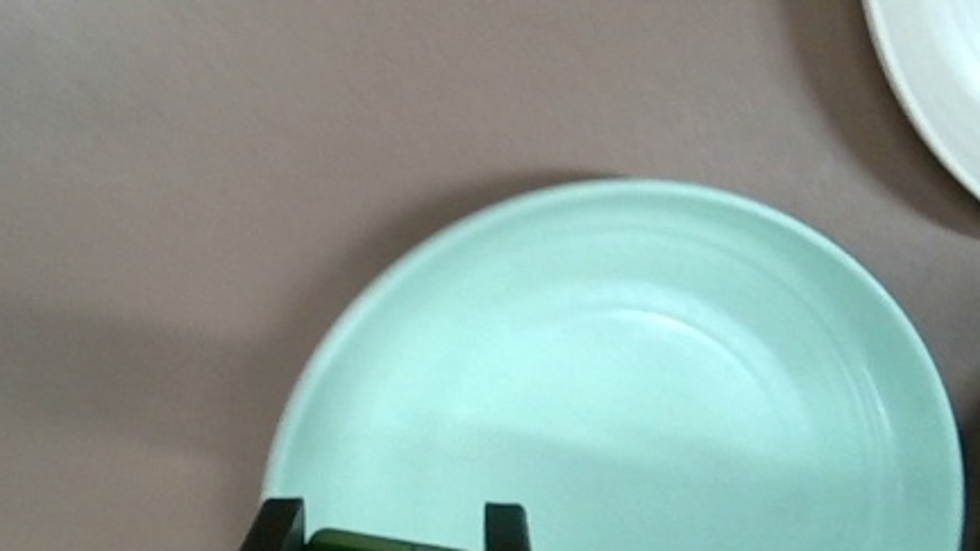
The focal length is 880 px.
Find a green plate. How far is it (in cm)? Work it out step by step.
Position in the image: (659, 366)
Endpoints: (360, 299), (961, 525)
Size in the image = sqrt((961 - 360)^2 + (525 - 299)^2) = 642 px
True size ≈ 18.3 cm
Depth = focal length * true size / size in the image = 880 * 18.3 / 642 = 25.1 cm
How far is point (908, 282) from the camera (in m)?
0.269
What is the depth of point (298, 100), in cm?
24.7
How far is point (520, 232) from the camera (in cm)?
23.8
